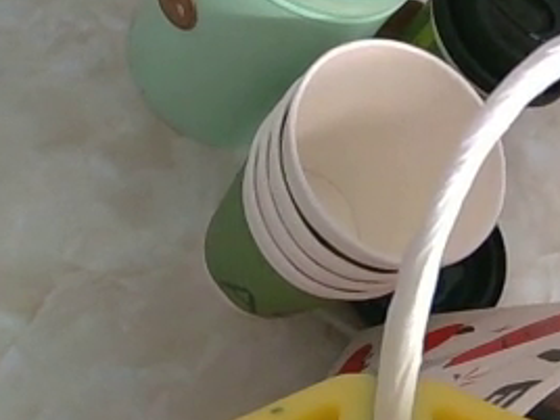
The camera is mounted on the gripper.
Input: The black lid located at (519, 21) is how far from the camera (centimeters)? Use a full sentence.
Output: The camera's distance to the black lid located at (519, 21) comes out to 38.7 cm.
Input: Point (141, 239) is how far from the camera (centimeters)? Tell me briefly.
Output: The camera's distance to point (141, 239) comes out to 41.4 cm.
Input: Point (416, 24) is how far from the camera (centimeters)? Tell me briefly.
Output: The camera's distance to point (416, 24) comes out to 42.1 cm.
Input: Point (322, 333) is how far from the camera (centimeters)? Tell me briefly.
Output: The camera's distance to point (322, 333) comes out to 43.1 cm.
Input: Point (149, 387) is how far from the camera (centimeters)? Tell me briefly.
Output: The camera's distance to point (149, 387) comes out to 39.4 cm.
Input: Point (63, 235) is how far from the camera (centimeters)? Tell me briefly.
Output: The camera's distance to point (63, 235) comes out to 40.1 cm.
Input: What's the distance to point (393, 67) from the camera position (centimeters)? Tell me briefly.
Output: Point (393, 67) lies at roughly 31.3 cm from the camera.
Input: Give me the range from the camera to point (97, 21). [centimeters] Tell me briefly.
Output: The depth of point (97, 21) is 44.0 cm.
